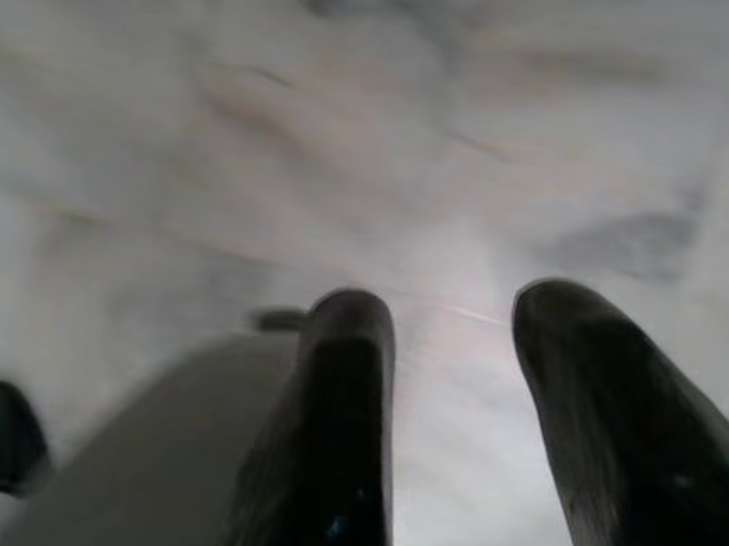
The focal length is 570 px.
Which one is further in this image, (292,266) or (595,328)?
(292,266)

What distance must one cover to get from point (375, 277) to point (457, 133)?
0.623ft

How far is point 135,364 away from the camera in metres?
0.62

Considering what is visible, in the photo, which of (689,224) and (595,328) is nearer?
(595,328)

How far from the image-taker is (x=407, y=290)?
632 mm

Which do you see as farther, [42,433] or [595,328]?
[42,433]

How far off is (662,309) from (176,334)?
556 mm

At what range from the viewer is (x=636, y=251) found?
645 millimetres

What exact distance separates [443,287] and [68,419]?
43.5 centimetres

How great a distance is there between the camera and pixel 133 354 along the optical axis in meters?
0.62

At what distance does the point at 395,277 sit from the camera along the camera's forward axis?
0.63 metres

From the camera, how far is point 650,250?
648 millimetres

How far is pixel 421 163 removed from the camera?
63.6 cm

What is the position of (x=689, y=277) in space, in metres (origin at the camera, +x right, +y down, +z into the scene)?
(0.386, 0.006, 0.653)

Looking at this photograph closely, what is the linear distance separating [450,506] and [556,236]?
0.33 metres

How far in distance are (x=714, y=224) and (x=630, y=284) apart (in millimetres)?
143

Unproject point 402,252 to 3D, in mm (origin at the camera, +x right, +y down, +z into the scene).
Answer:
(42, -22, 633)

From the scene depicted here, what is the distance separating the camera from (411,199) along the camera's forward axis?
634 millimetres

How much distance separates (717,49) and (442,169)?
0.50 m

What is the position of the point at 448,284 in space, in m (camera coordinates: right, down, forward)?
(0.094, 0.014, 0.633)

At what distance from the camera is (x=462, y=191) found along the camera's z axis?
63.7cm
